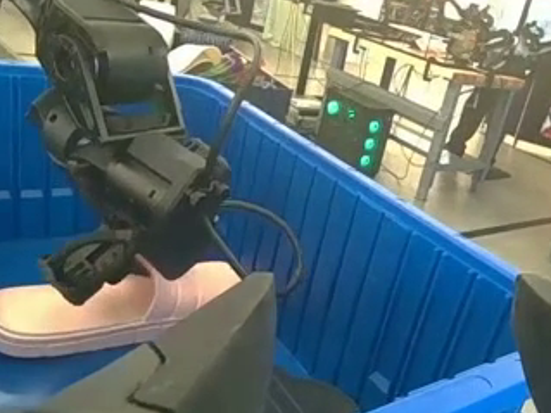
Query: Depth estimate for the spot at pixel <517, 170>, please. In feet, please. Number only.
Result: 15.3
Query: Depth estimate for the spot at pixel <439, 63>, please. In feet, please. Number only.
Result: 11.0
Query: Depth estimate for the spot at pixel <209, 87>, please. In feet, please. Number only.
Result: 2.2
Query: Depth estimate for the spot at pixel <360, 139>, please. In feet, please. Number only.
Result: 12.0
Query: Depth estimate for the spot at pixel <166, 68>, please. In feet, please. Number only.
Result: 1.4
